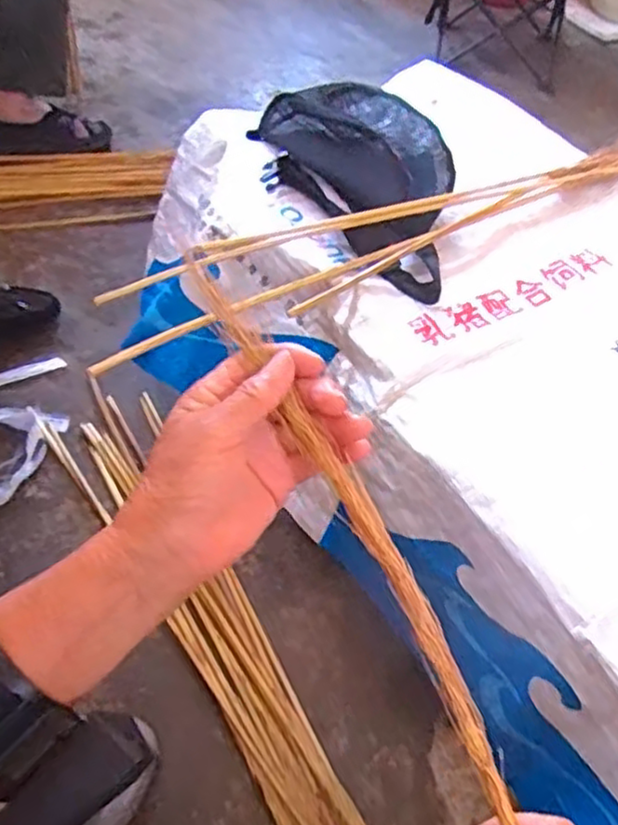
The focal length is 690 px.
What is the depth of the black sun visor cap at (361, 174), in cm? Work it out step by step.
Opposite edges: (247, 133), (441, 283)
Actual span ≈ 29.9 cm
Span in the image = √((441 - 247)² + (283 - 133)²) = 245 px
Depth = focal length × actual span / span in the image = 690 × 29.9 / 245 = 84.2 cm
